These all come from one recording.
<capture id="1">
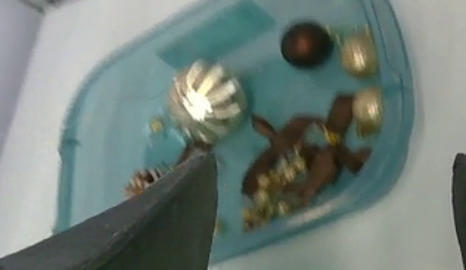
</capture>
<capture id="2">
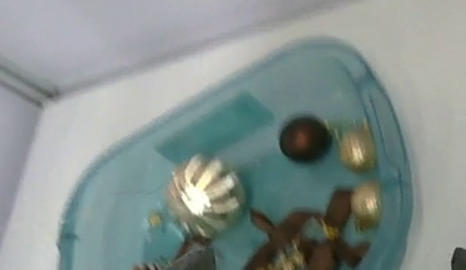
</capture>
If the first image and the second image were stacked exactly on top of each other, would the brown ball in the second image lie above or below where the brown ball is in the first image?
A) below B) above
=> A
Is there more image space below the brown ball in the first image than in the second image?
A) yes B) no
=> A
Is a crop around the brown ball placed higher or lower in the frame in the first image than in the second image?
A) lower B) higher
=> B
